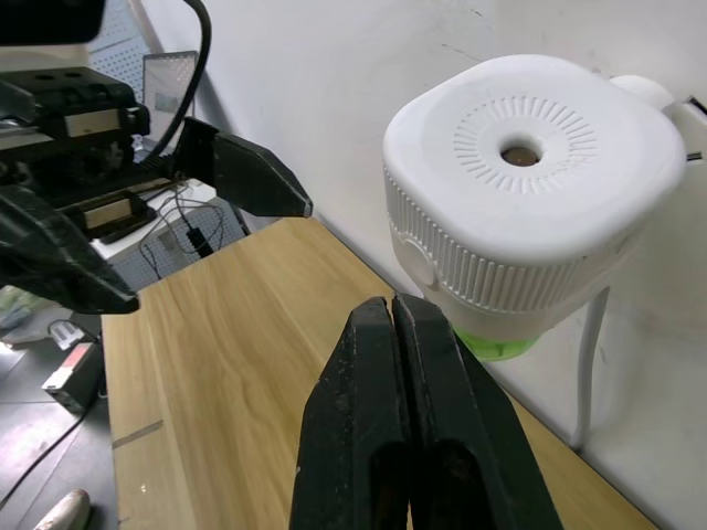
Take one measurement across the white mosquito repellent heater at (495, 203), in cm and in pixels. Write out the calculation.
Actual span ≈ 9.3 cm
Edge pixels: (408, 272), (652, 82)
Span in pixels = √((652 - 408)² + (272 - 82)²) = 309 px
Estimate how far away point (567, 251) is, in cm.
9.2
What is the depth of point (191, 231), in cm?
86.4
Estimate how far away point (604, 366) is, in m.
0.237
